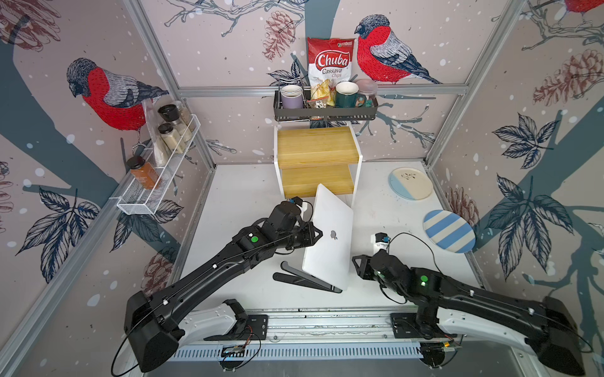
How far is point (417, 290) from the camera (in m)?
0.551
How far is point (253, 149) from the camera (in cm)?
122.0
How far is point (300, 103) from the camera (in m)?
0.847
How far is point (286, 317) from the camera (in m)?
0.776
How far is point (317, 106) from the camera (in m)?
0.857
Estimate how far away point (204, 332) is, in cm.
54.3
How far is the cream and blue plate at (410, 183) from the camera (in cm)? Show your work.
Endpoints: (389, 183), (432, 183)
Real size ≈ 21.4 cm
Apparent size = 432 − 389 = 43 px
Focal length ≈ 230 px
Depth = focal length × real size ÷ apparent size = 230 × 21.4 ÷ 43 = 114.5 cm
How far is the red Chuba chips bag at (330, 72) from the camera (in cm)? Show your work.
Endpoints: (308, 72), (352, 72)
Real size ≈ 16.9 cm
Apparent size = 352 − 308 = 44 px
Depth = focal length × real size ÷ apparent size = 230 × 16.9 ÷ 44 = 88.3 cm
